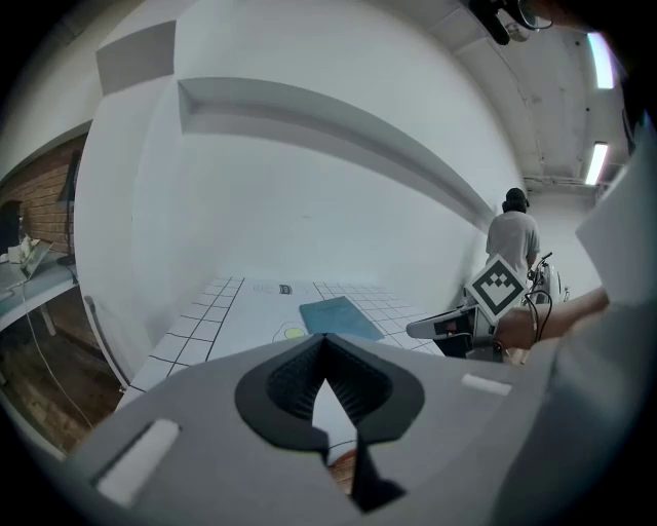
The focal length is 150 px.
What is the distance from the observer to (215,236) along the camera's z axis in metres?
0.52

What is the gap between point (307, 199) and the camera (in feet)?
1.98

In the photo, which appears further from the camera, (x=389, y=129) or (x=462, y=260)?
(x=462, y=260)

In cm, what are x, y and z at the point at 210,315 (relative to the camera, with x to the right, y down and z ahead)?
(-28.2, 13.2, 31.6)

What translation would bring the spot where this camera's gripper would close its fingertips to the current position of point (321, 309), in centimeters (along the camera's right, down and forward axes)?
(-2.2, 8.4, 32.1)

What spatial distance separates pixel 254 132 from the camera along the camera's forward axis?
1.529 feet

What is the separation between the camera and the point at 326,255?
692 mm

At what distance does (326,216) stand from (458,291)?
146.3 centimetres

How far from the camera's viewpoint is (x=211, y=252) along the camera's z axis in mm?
531

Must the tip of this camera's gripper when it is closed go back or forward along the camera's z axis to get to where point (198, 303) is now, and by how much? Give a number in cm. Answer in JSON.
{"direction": "forward", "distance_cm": 23.7}

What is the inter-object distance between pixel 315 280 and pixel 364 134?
2.373 feet

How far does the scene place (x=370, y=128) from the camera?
535 mm

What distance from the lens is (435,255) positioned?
95.1 cm

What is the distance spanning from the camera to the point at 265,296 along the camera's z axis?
1.588 ft

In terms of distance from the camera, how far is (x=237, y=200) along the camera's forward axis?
0.52m

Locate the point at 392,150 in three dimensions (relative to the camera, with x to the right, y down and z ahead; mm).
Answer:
(338, -571, 659)

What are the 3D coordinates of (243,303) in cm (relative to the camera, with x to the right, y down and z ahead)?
(-24.1, 12.2, 41.2)

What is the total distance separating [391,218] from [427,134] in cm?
47.2

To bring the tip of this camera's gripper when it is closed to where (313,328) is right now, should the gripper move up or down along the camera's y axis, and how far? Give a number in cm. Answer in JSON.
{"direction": "down", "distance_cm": 10.5}

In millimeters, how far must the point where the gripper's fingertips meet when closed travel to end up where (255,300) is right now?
408

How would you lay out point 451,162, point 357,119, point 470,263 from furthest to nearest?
point 470,263 → point 451,162 → point 357,119

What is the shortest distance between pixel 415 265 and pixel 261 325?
3.008 ft

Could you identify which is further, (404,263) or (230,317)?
(404,263)

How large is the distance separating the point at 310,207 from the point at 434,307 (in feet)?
4.10

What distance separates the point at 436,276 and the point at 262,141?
1.33 metres

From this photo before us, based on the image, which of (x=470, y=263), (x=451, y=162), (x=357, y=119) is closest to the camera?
(x=357, y=119)
